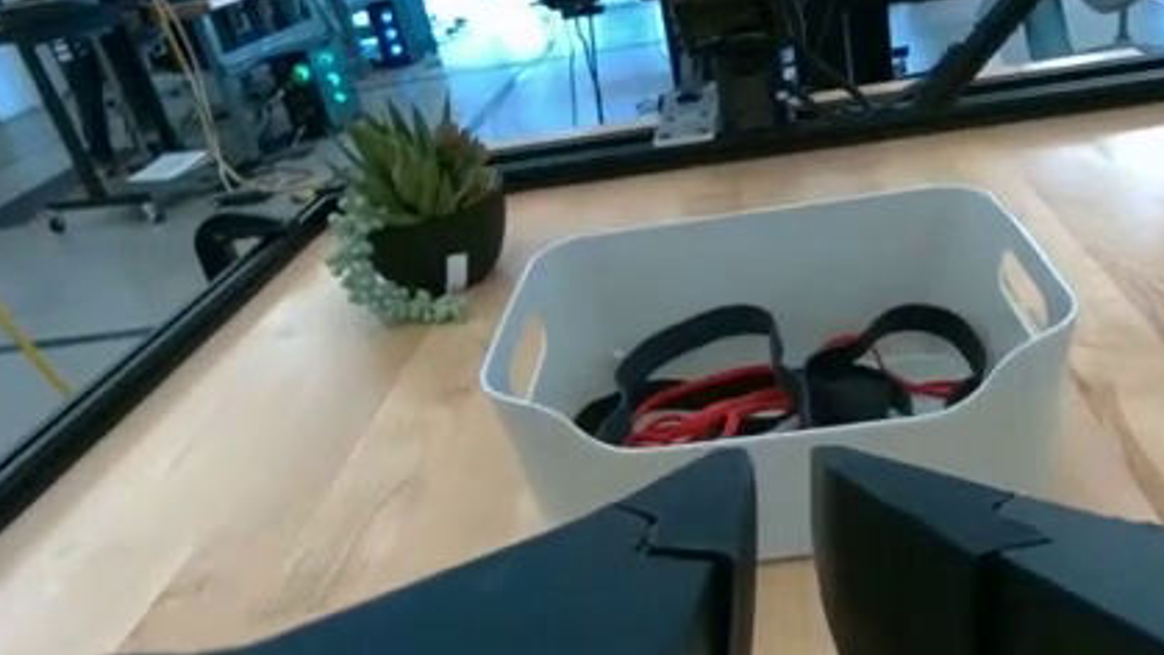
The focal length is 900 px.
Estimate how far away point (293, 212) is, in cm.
71.0
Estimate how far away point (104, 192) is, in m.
3.83
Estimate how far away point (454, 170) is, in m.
0.54
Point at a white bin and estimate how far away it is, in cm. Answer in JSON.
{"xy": [832, 259], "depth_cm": 39.7}
